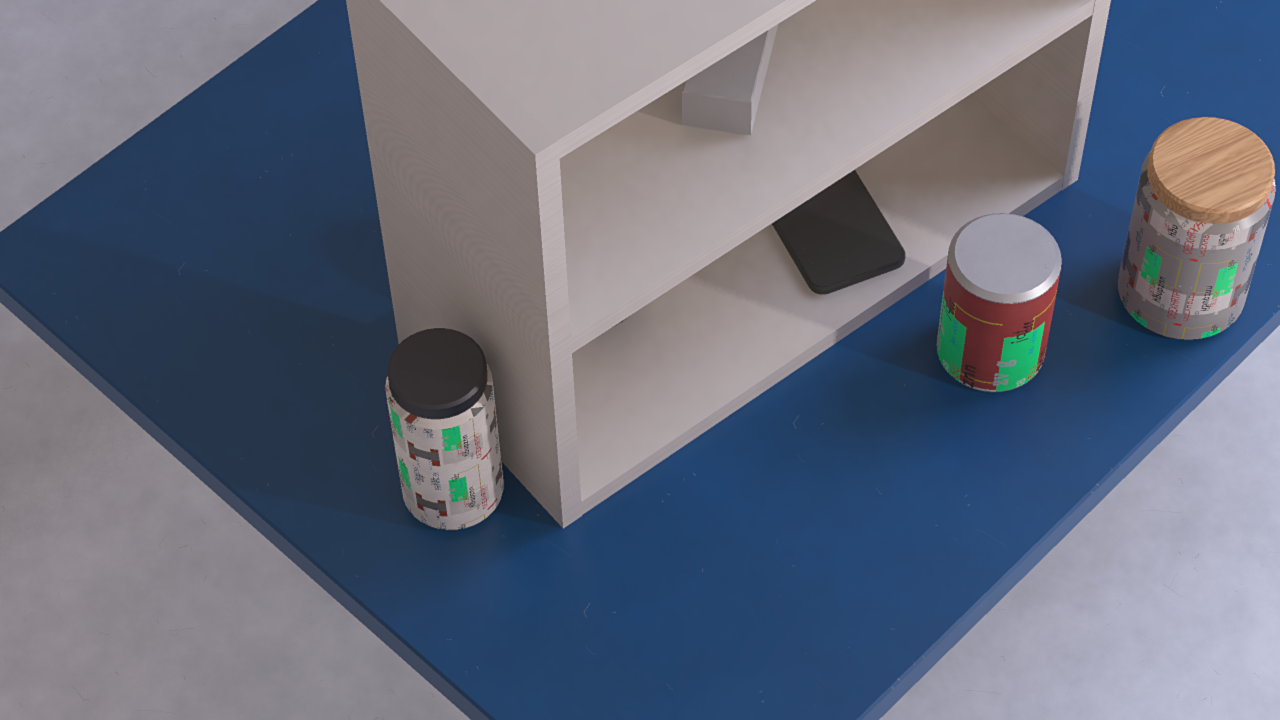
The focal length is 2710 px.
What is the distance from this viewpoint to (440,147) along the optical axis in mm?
1584

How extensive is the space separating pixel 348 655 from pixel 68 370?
17.01 inches

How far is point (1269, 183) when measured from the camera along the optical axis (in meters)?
1.760

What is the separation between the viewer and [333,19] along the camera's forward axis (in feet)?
6.717

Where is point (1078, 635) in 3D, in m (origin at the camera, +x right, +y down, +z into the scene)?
(0.397, 0.249, 2.451)

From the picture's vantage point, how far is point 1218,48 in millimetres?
2016

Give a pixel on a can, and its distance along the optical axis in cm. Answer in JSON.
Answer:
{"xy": [998, 301], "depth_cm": 175.4}

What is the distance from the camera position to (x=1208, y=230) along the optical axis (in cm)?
176.1

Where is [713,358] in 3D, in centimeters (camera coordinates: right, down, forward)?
(5.0, -0.1, 184.2)

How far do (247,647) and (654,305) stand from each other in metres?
0.755

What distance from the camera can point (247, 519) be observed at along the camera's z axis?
1821 mm

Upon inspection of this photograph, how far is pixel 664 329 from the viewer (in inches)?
73.10

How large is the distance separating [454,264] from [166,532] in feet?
3.083

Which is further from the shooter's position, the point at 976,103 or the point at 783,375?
the point at 976,103

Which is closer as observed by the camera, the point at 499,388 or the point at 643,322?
the point at 499,388

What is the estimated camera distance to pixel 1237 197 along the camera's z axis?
1753mm

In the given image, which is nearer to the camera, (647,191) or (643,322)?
(647,191)

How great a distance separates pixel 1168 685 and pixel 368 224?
912 mm
